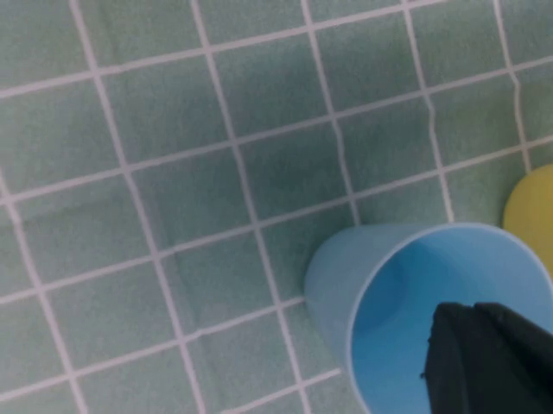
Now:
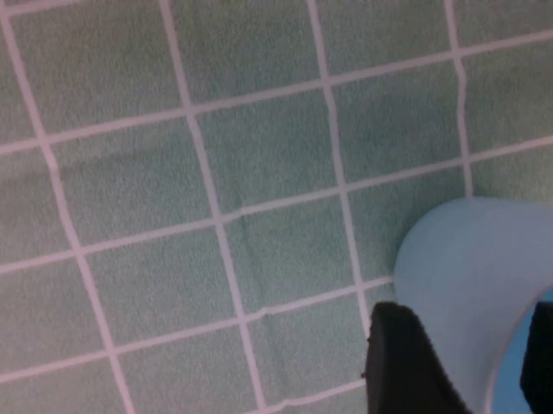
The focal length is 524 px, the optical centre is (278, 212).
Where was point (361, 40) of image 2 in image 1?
[260, 109]
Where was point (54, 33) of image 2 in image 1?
[14, 116]
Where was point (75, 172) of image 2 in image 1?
[35, 226]
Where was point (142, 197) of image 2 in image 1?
[91, 243]
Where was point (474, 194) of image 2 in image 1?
[361, 223]
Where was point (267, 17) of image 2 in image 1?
[184, 96]
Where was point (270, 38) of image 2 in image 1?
[187, 111]
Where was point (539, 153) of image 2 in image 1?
[407, 188]
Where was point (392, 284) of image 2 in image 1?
[304, 302]
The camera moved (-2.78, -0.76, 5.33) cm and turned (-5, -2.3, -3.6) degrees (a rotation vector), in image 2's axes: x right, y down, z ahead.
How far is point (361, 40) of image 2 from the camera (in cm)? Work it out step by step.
In image 1: (260, 109)
Lens distortion: small
Without the rotation = (260, 109) rotated by (5, 2.3, 3.6) degrees = (289, 60)
Disparity in x = 289 - 361 = -72 px
Pixels from centre = 289 - 278 = 11 px
Depth = (focal length * move right - pixels from centre * move ahead) / disparity = (524 * (-2.78) - 11 * 5.33) / (-72) = (-1456.72 - 58.63) / (-72) = -1515.35 / (-72) = 21.0 cm
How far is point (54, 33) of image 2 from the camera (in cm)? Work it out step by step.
In image 1: (14, 116)
Lens distortion: small
Without the rotation = (14, 116) rotated by (5, 2.3, 3.6) degrees = (43, 54)
Disparity in y = 54 - 33 = 21 px
Pixels from centre = 54 - 212 = -158 px
Depth = (focal length * move down - pixels from centre * move ahead) / disparity = (524 * (-0.76) - (-158) * 5.33) / 21 = (-398.24 - (-842.14)) / 21 = 443.9 / 21 = 21.1 cm
